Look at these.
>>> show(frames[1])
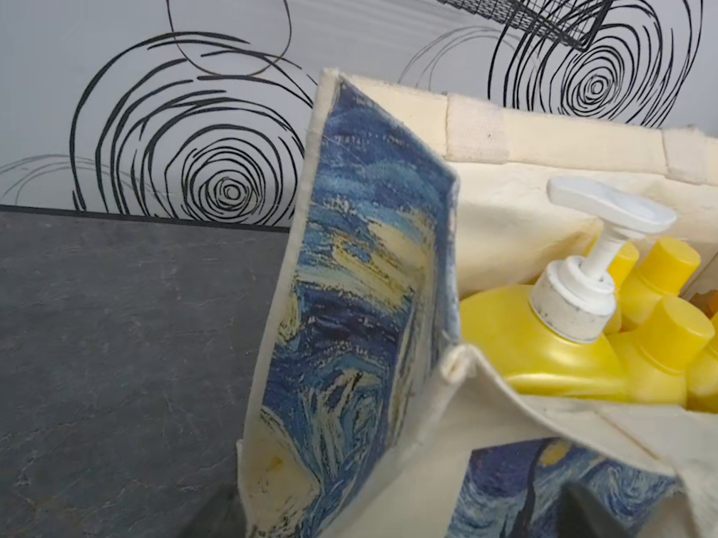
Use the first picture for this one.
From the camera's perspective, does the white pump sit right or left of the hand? right
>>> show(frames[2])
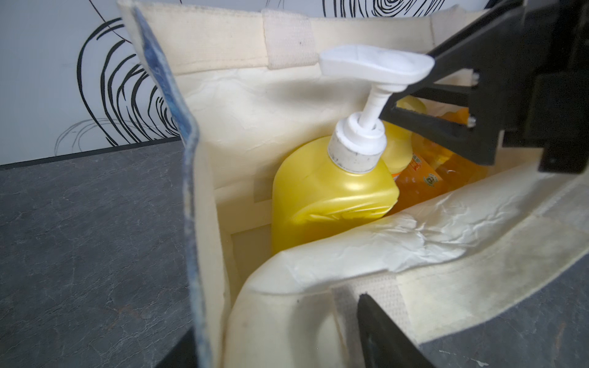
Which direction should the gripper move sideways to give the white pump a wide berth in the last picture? left
